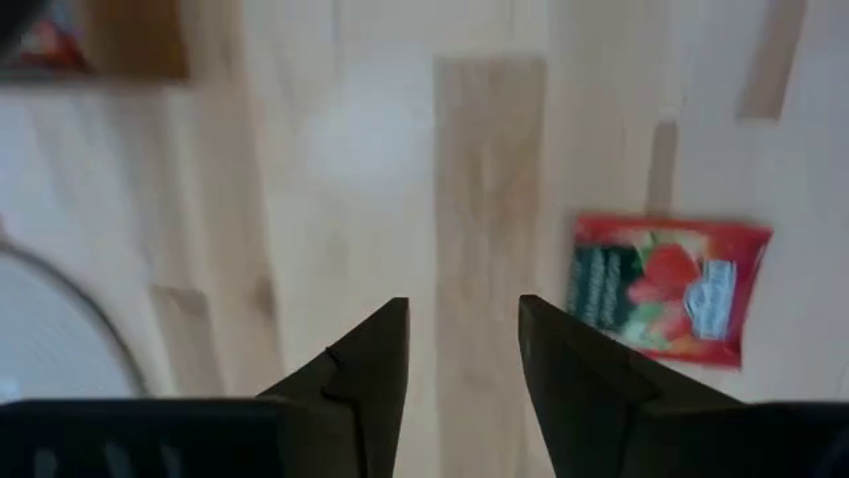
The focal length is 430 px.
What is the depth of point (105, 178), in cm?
23.1
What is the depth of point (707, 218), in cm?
17.7
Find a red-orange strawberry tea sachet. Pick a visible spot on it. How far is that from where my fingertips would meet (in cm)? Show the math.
Where the fingertips would meet: pixel (466, 318), depth ≈ 11.0 cm
Red-orange strawberry tea sachet: pixel (665, 271), depth ≈ 18.3 cm
Forward = object depth - fingertip depth = 18.3 - 11.0 = 7.3 cm
Right of the fingertips ≈ 9.2 cm
Down from the fingertips ≈ -0.7 cm
Distance = √(forward² + right² + down²) = √(7.3² + 9.2² + (-0.7)²) = 11.8 cm
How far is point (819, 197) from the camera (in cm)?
16.6
